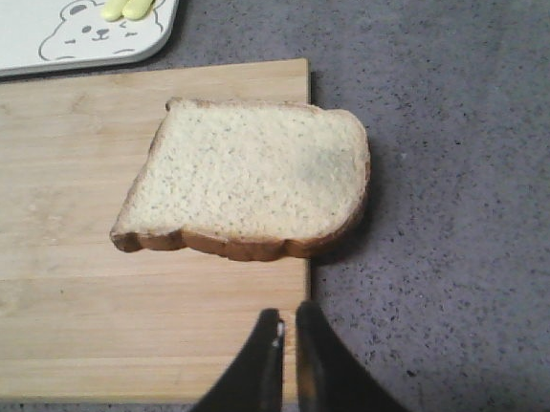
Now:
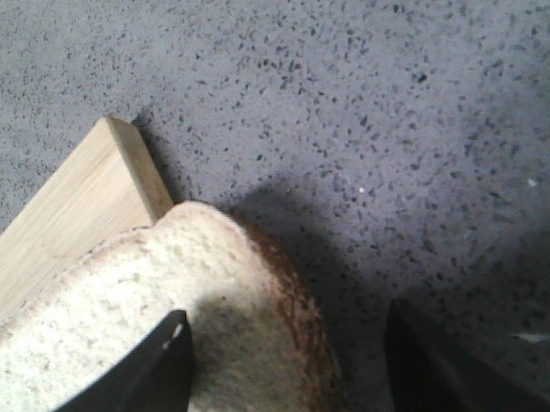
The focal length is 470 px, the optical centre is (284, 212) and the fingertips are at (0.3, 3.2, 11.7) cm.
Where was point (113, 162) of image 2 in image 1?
[299, 79]
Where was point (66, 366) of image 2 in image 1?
[242, 135]
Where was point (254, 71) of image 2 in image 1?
[388, 94]
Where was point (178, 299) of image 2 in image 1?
[319, 140]
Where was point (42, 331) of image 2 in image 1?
[234, 115]
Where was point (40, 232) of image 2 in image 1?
[233, 81]
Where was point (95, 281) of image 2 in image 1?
[279, 113]
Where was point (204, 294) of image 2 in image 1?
[333, 144]
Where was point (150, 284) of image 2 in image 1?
[309, 128]
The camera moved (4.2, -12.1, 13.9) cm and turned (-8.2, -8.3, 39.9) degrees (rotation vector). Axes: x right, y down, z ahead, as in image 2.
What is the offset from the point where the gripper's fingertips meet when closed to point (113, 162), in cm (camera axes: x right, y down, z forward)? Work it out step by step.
Same point in image 1: (299, 79)
Lens distortion: small
With the camera's turn undone = (299, 79) rotated by (8.2, 8.3, -39.9) degrees = (247, 8)
Parallax in y = 8 - 162 = -154 px
Pixels from centre = 8 - 212 = -204 px
Depth = (focal length × move down - pixels from centre × move ahead) / parallax = (470 × (-12.1) - (-204) × 13.9) / (-154) = (-5687 - (-2835.6)) / (-154) = -2851.4 / (-154) = 18.5 cm
Right of the camera = (x - centre x) × depth / focal length = (113 - 284) × 18.5 / 470 = -6.7 cm
Down from the camera = (y - centre y) × depth / focal length = (162 - 212) × 18.5 / 470 = -2.0 cm
From the fingertips = (right, down, depth) - fingertips = (-6.7, -2.0, 18.5) - (0.3, 3.2, 11.7) = (-7.0, -5.2, 6.8) cm
Is that point where the fingertips would close? no
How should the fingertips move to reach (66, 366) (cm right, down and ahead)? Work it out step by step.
Same point in image 1: (242, 135)
Lens distortion: small
With the camera's turn undone = (242, 135) rotated by (8.2, 8.3, -39.9) degrees = (241, 94)
Parallax in y = 94 - 366 = -272 px
Pixels from centre = 94 - 212 = -118 px
Depth = (focal length × move down - pixels from centre × move ahead) / parallax = (470 × (-12.1) - (-118) × 13.9) / (-272) = (-5687 - (-1640.2)) / (-272) = -4046.8 / (-272) = 14.9 cm
Right of the camera = (x - centre x) × depth / focal length = (66 - 284) × 14.9 / 470 = -6.9 cm
Down from the camera = (y - centre y) × depth / focal length = (366 - 212) × 14.9 / 470 = 4.9 cm
From the fingertips = (right, down, depth) - fingertips = (-6.9, 4.9, 14.9) - (0.3, 3.2, 11.7) = (-7.2, 1.7, 3.2) cm
Is that point where the fingertips would close? no
